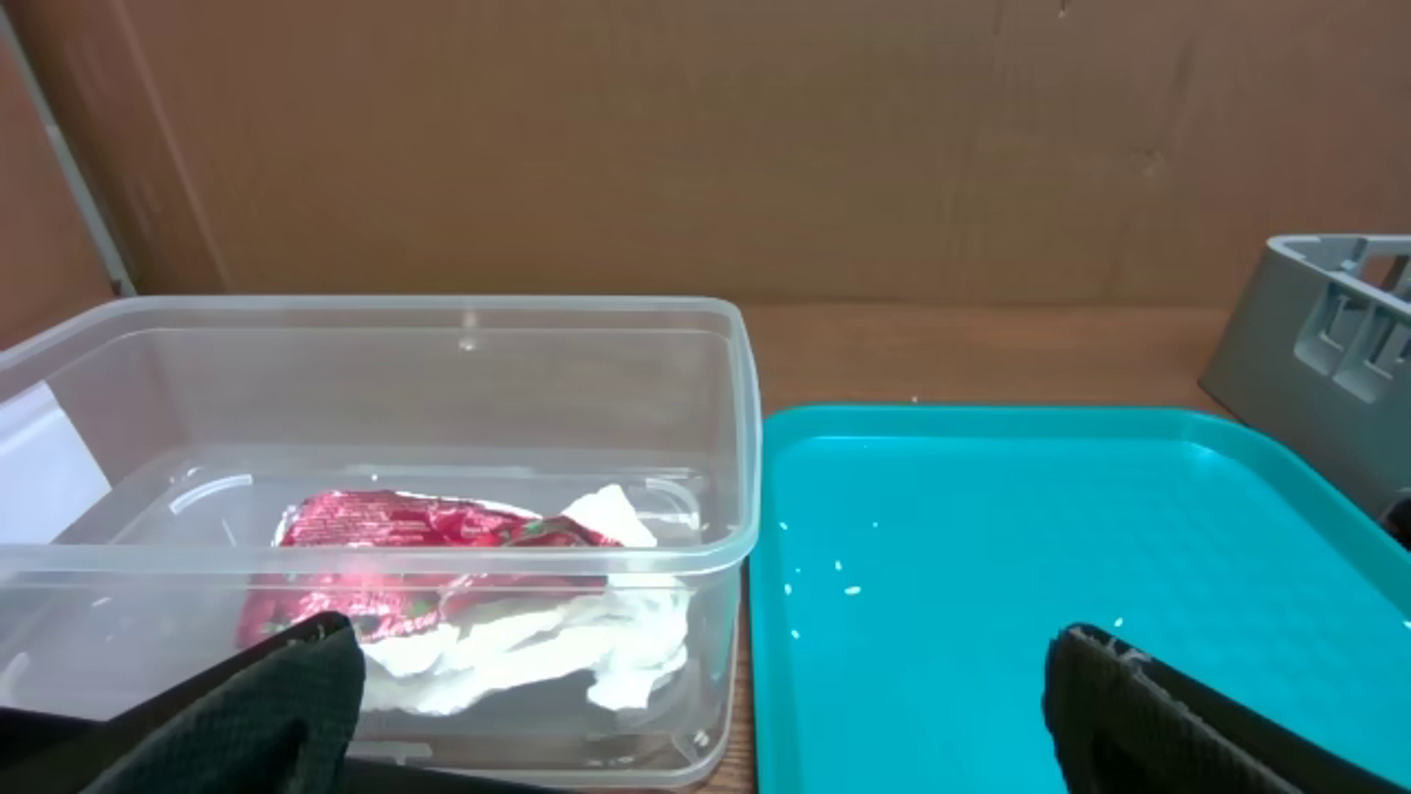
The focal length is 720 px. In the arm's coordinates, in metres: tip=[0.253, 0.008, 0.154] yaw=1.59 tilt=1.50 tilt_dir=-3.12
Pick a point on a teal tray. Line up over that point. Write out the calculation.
Teal tray: pixel (973, 528)
Going straight down, the gripper lands: below the image
Offset right in the image ≈ 0.136 m
Offset up in the image ≈ 0.211 m
Image right, in the arm's axes = (cos(yaw), sin(yaw)) = (cos(1.59), sin(1.59)) = (-0.019, 1.000)
Image up, in the arm's axes = (-sin(yaw), cos(yaw)) = (-1.000, -0.019)
Move = offset right × image right + offset up × image up = 0.136 × (-0.019, 1.000) + 0.211 × (-1.000, -0.019) = (-0.214, 0.132) m
Goal = tip + move = (0.253, 0.008) + (-0.214, 0.132) = (0.039, 0.140) m
Distance to move = √((-0.214)² + 0.132²) = 0.251 m
Lined up already (within 0.02 m)? 0.251 ≥ 0.02, so no
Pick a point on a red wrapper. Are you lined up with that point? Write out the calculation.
Red wrapper: pixel (393, 605)
Going straight down, the gripper lands: below the image
Offset right in the image ≈ -0.107 m
Offset up in the image ≈ 0.113 m
Image right, in the arm's axes = (cos(yaw), sin(yaw)) = (cos(1.59), sin(1.59)) = (-0.019, 1.000)
Image up, in the arm's axes = (-sin(yaw), cos(yaw)) = (-1.000, -0.019)
Move = offset right × image right + offset up × image up = -0.107 × (-0.019, 1.000) + 0.113 × (-1.000, -0.019) = (-0.111, -0.109) m
Goal = tip + move = (0.253, 0.008) + (-0.111, -0.109) = (0.142, -0.101) m
Distance to move = √((-0.111)² + (-0.109)²) = 0.156 m
Lined up (within 0.02 m)? 0.156 ≥ 0.02, so no
